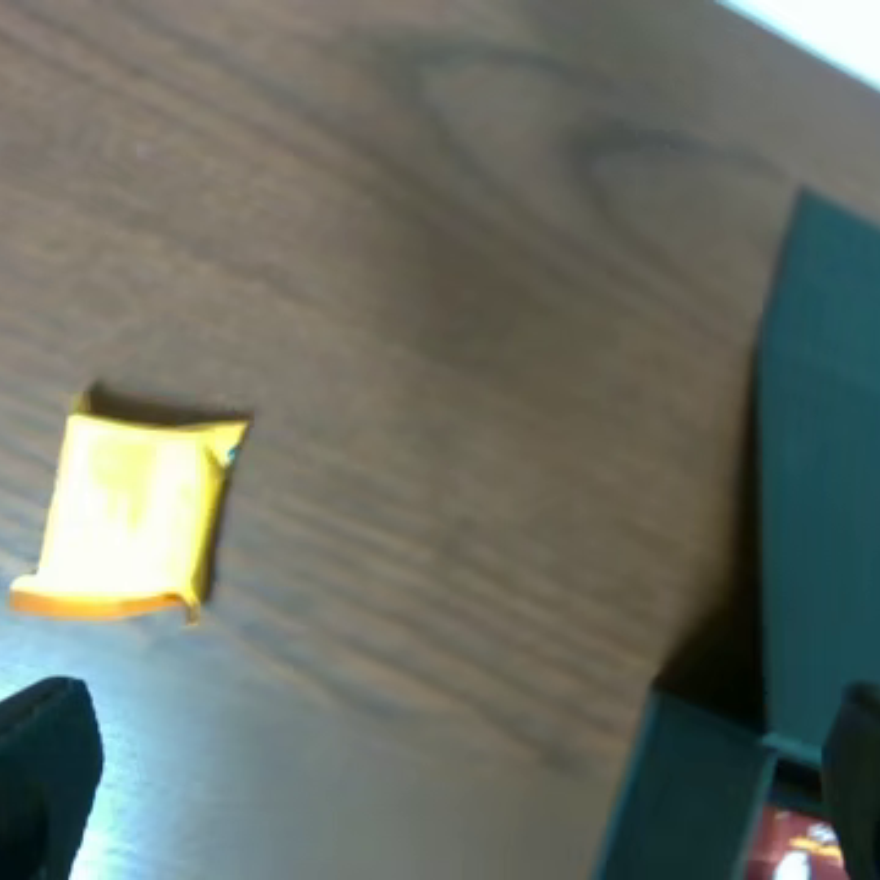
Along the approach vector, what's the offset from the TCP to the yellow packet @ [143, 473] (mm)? 171 mm.
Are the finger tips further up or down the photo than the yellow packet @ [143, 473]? Down.
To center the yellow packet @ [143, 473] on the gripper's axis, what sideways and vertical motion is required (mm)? Left: 108 mm / down: 59 mm.
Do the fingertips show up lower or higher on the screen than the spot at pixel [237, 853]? Higher.
